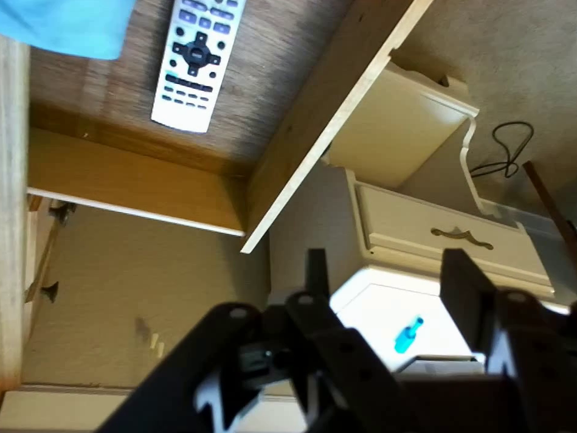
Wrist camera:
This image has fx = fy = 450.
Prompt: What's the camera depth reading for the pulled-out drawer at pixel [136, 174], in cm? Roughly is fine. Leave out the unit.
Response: 44

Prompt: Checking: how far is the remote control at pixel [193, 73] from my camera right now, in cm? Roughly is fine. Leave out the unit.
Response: 38

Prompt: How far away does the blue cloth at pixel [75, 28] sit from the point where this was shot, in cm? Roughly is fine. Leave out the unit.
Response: 20

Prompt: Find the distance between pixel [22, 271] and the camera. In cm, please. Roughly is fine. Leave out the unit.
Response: 42

